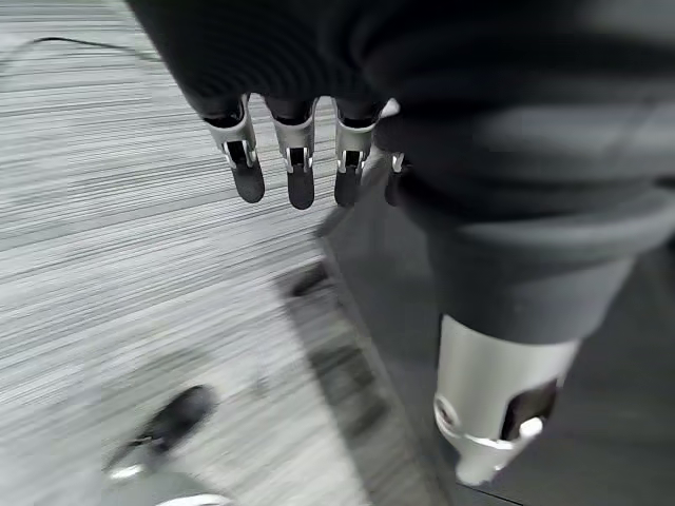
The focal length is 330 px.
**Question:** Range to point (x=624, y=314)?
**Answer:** Its depth is about 0.226 m.

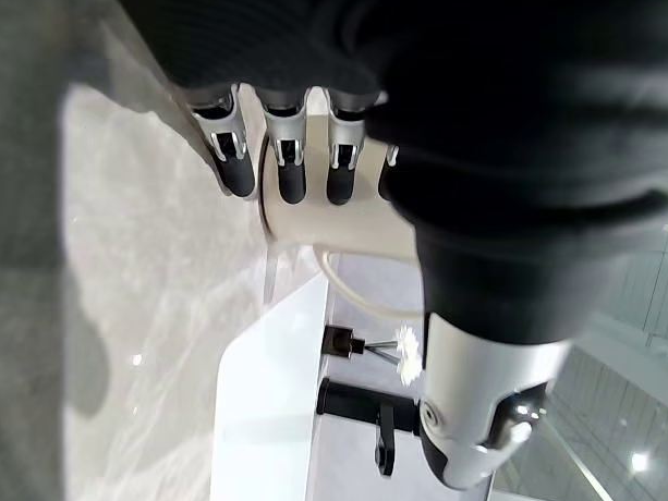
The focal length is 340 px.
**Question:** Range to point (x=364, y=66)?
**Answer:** Its depth is about 0.058 m.

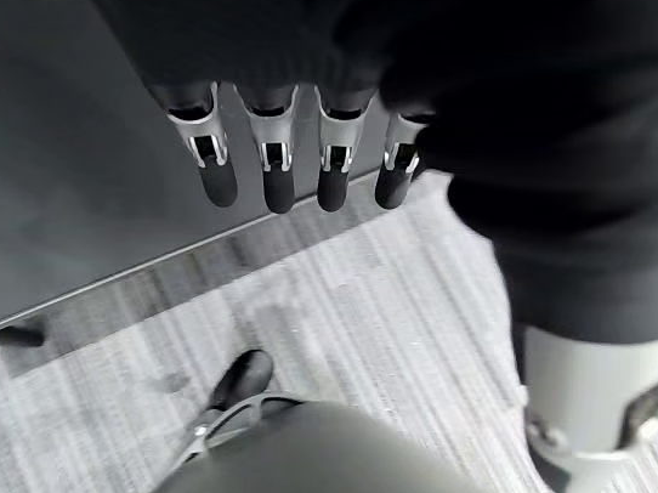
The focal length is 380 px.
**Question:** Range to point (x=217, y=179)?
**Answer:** Its depth is about 0.146 m.

